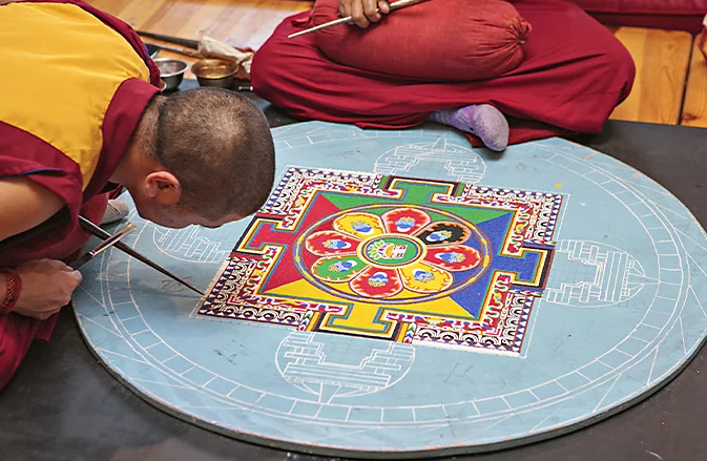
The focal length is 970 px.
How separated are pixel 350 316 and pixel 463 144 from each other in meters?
1.15

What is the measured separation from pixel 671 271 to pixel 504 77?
1.18 metres

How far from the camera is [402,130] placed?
373 centimetres

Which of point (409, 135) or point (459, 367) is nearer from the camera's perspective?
point (459, 367)

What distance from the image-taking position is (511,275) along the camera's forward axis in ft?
9.39

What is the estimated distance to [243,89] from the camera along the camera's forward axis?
166 inches

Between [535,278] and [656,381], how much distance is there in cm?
52

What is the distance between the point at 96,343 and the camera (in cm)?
266

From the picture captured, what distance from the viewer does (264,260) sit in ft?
9.77

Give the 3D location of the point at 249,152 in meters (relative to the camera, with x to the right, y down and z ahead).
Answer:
(-0.25, -0.19, 2.33)

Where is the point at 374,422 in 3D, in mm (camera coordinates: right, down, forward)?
(51, 464, 2339)

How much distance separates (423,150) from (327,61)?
0.61m

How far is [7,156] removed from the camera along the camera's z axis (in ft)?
7.32

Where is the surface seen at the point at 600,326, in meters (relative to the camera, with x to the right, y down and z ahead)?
(0.67, 0.26, 2.64)

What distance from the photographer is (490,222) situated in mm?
3124

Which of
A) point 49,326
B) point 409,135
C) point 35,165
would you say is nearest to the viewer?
point 35,165

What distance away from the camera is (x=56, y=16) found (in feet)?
8.65

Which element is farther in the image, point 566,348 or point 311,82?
point 311,82

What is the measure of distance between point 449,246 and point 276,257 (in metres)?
0.53

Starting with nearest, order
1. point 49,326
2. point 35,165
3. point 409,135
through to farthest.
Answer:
point 35,165 < point 49,326 < point 409,135

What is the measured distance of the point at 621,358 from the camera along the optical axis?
99.1 inches

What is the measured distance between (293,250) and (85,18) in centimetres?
92

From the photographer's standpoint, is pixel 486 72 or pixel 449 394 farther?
pixel 486 72
